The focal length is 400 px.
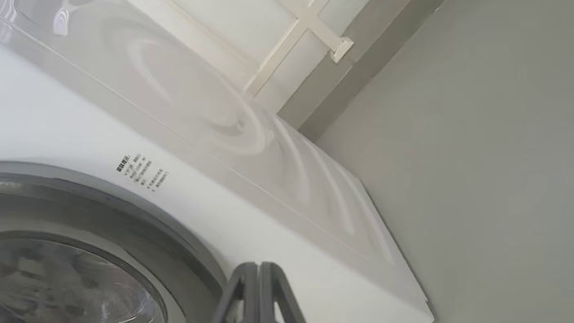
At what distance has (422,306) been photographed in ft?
1.91

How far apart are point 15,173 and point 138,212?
0.12 meters

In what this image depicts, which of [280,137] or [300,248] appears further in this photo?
[280,137]

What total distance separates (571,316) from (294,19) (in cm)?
109.5

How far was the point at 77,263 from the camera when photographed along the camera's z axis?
0.46 m

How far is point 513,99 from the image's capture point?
77.0cm

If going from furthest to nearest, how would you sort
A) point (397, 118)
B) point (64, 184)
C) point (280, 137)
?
1. point (397, 118)
2. point (280, 137)
3. point (64, 184)

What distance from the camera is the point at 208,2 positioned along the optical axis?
130.2cm

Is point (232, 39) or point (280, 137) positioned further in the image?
point (232, 39)

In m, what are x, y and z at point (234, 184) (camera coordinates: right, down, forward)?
(-0.061, 0.026, 0.457)

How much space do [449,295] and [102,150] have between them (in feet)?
1.74

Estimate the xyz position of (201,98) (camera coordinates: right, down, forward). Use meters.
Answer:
(-0.132, -0.095, 0.629)

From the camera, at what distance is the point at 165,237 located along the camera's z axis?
41.1 cm

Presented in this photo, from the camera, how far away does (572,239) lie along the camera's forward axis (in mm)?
529

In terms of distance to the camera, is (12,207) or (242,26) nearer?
(12,207)

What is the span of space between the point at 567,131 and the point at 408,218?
0.908 feet

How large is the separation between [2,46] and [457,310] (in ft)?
2.10

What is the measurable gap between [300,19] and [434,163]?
2.240 ft

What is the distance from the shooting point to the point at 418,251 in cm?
71.6

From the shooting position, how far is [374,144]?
3.415 feet

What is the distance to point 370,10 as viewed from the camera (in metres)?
1.35

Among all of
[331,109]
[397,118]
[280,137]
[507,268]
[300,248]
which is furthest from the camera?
[331,109]

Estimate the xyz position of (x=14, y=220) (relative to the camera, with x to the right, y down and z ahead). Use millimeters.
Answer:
(-287, 59, 390)
